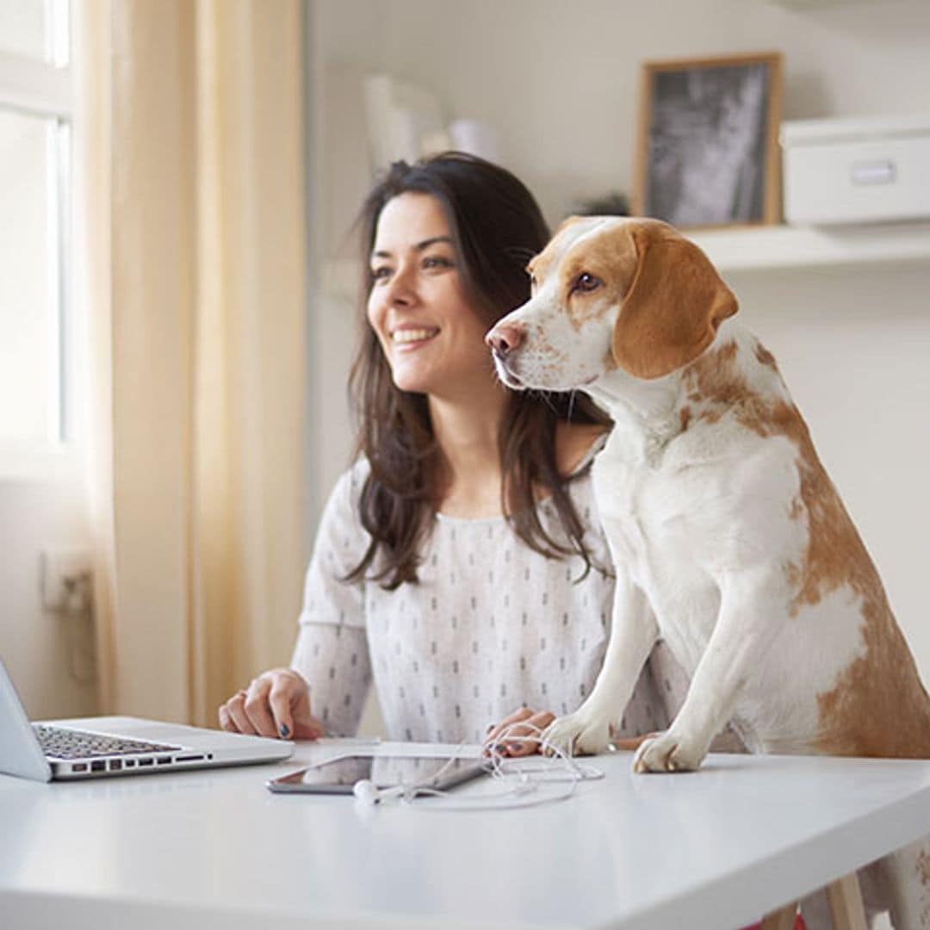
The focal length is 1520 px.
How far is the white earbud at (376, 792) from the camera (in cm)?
97.0
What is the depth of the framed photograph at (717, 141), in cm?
249.2
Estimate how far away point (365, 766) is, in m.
1.064
